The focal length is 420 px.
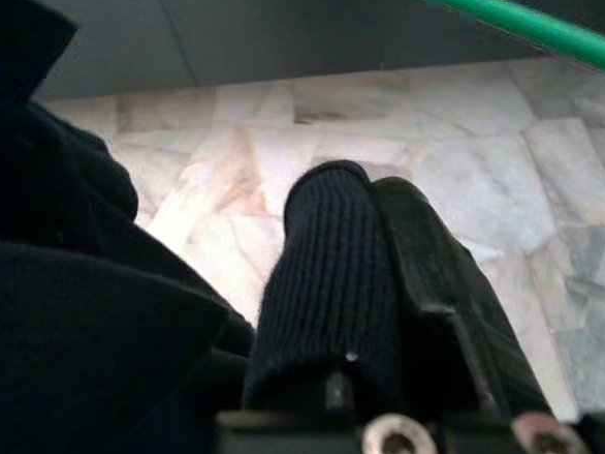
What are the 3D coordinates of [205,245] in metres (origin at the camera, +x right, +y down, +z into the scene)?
(-0.217, 0.041, 0.942)

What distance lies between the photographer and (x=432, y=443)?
63 mm

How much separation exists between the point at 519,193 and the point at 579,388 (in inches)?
15.59

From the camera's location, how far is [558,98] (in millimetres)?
1008

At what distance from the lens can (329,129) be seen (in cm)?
107.6

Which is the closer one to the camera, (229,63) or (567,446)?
(567,446)

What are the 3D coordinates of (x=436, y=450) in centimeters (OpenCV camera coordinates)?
(2.0, 3.3, 6.2)

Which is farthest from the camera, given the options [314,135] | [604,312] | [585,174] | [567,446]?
[314,135]

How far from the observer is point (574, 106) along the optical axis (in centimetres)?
98.8

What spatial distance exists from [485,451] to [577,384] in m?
0.786

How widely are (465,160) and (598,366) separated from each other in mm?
484

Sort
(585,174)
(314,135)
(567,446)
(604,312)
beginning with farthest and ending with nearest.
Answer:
(314,135) → (585,174) → (604,312) → (567,446)

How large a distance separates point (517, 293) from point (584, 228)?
207 millimetres

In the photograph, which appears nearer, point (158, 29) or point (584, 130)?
point (158, 29)

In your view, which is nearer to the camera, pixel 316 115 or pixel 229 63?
pixel 229 63

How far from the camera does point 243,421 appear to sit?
0.061 metres

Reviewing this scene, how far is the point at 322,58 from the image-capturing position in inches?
32.24

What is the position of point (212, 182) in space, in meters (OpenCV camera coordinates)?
(-0.225, -0.111, 1.042)

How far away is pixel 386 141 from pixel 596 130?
1.559 ft

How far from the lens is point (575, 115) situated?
97.2 centimetres

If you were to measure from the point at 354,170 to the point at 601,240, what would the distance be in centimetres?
91.8

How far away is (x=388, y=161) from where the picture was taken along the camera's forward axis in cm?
99.2

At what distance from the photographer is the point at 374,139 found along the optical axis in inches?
40.90
